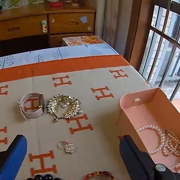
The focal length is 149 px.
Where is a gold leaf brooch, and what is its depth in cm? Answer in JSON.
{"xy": [64, 105], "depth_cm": 33.3}
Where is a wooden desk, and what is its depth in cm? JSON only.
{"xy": [24, 27], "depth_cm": 91.3}
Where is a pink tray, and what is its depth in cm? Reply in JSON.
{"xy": [130, 104], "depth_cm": 32.0}
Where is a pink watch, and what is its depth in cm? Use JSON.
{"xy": [32, 105], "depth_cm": 33.8}
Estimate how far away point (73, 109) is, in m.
0.325
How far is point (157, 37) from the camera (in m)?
0.782
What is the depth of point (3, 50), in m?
1.046
